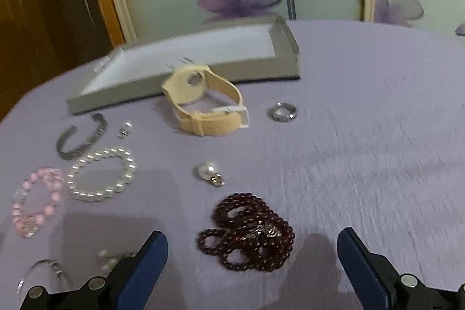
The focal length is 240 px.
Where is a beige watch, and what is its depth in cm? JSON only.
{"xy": [182, 88], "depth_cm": 20.8}
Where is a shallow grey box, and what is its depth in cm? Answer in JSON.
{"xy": [245, 49], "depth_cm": 30.9}
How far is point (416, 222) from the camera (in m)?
0.121
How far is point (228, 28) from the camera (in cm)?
35.6
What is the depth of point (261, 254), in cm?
12.0
